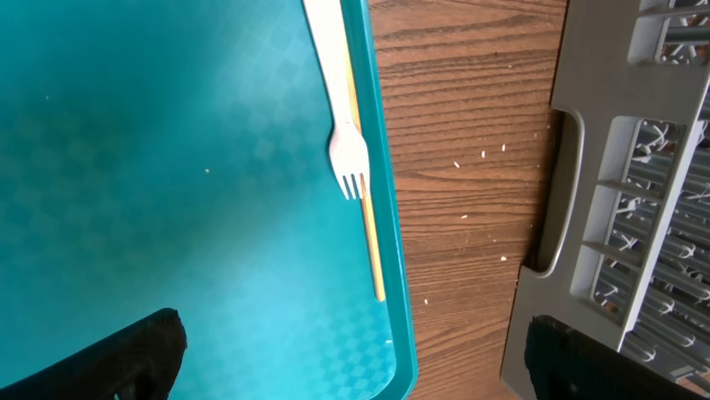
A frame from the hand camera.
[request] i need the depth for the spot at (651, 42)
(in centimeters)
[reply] About 23.0 cm
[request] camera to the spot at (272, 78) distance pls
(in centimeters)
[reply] About 22.1 cm
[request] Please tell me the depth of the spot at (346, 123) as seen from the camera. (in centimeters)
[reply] About 23.7 cm
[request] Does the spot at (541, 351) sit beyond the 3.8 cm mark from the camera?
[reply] Yes
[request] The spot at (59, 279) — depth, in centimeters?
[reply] About 22.0 cm
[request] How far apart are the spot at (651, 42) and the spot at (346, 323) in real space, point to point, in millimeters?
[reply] About 296 mm
